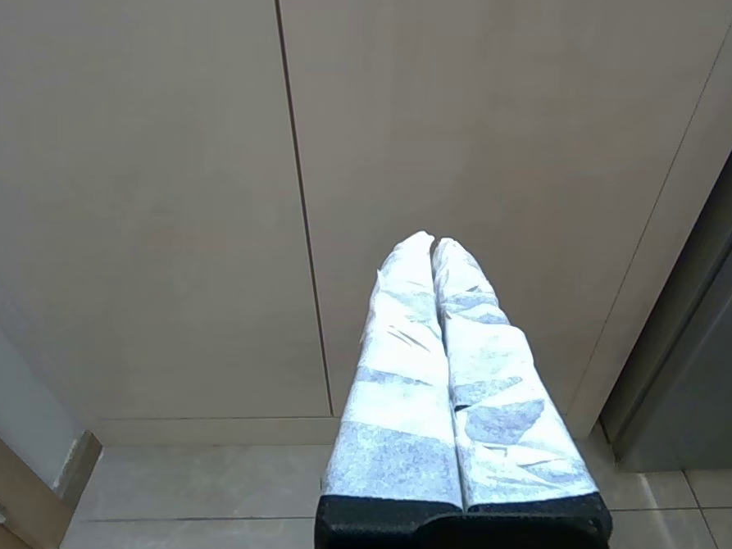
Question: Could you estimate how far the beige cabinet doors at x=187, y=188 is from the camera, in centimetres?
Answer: about 73.5 centimetres

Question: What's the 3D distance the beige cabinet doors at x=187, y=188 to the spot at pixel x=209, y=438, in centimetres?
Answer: about 64.2 centimetres

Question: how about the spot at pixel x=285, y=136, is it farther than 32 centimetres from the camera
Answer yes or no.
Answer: yes

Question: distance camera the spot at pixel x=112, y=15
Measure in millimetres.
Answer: about 588 millimetres

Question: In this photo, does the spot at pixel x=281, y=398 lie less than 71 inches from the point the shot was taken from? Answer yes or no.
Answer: yes

